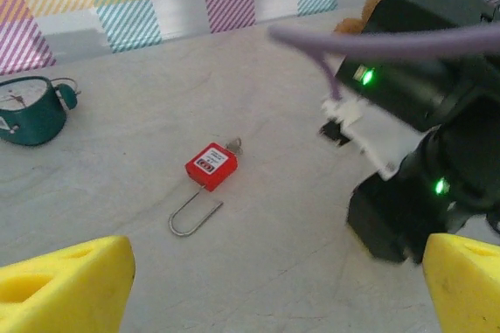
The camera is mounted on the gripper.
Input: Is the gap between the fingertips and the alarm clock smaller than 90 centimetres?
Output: yes
